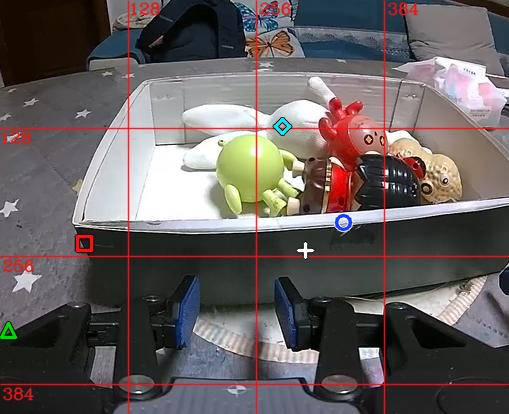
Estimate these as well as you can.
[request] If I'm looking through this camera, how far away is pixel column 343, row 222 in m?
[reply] 0.155 m or so.
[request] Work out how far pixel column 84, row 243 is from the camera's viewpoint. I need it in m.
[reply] 0.155 m from the camera.
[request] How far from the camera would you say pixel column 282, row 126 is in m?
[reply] Roughly 0.283 m from the viewpoint.
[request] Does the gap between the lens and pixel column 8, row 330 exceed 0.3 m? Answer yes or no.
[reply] no
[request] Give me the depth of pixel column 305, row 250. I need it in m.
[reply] It's about 0.164 m away.
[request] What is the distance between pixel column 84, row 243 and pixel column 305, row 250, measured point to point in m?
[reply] Around 0.108 m, point to point.
